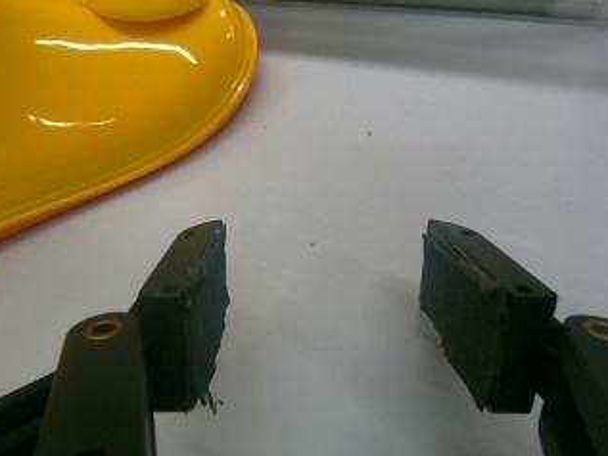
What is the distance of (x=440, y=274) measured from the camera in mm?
88

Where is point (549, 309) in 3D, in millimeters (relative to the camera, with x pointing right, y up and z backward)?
(39, -13, -68)

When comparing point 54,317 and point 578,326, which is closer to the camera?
point 578,326

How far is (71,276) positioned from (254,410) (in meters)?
0.082

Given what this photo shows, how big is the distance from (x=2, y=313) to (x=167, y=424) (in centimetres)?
7.8

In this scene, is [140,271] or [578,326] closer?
[578,326]

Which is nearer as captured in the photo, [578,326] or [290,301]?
[578,326]

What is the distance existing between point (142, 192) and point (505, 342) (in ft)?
0.444

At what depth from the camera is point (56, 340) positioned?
13.1cm

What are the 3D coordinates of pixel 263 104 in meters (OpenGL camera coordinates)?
(-0.017, 0.052, -0.175)

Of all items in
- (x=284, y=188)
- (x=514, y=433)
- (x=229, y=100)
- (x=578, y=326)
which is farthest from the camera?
(x=229, y=100)

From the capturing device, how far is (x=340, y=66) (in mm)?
180

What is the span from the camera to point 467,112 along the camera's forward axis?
154mm

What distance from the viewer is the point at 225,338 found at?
12.2 cm

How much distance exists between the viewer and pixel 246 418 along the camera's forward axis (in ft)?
0.359

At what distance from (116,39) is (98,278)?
117 millimetres

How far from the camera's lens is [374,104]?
0.164 meters

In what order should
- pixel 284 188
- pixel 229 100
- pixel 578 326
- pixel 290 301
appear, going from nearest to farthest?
pixel 578 326, pixel 290 301, pixel 284 188, pixel 229 100

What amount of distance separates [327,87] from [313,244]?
0.075m

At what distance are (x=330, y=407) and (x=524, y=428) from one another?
0.145 feet

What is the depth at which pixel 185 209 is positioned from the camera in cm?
15.1

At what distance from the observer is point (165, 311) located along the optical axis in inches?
2.66

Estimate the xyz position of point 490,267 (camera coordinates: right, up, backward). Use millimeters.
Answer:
(33, -7, -75)
